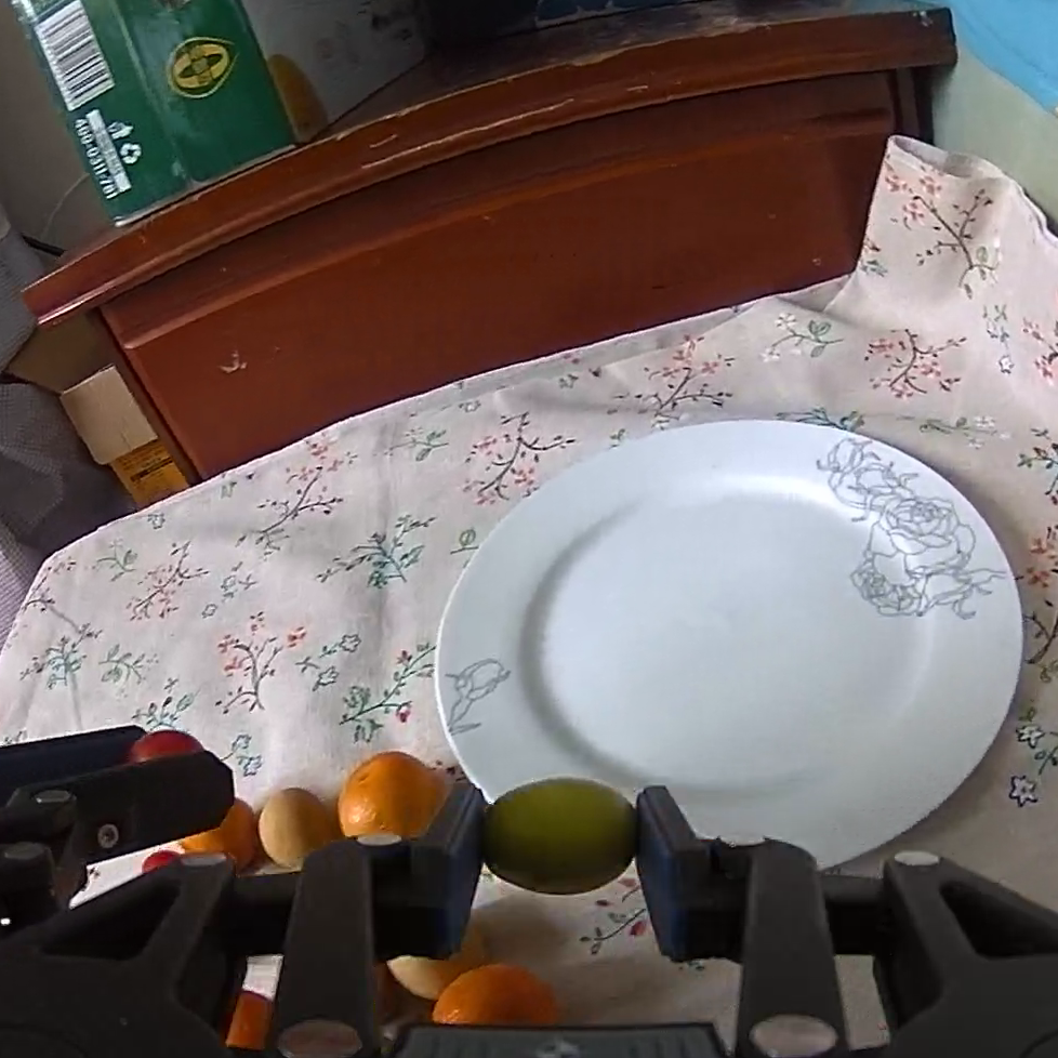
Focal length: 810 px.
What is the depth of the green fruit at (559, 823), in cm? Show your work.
True size ≈ 2.0 cm
Endpoints: (559, 779), (559, 895)
Apparent size = 895 - 779 = 116 px
Depth = focal length · true size / apparent size = 810 · 2.0 / 116 = 14.0 cm
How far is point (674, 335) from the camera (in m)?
0.409
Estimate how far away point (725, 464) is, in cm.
32.7
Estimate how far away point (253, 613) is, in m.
0.367
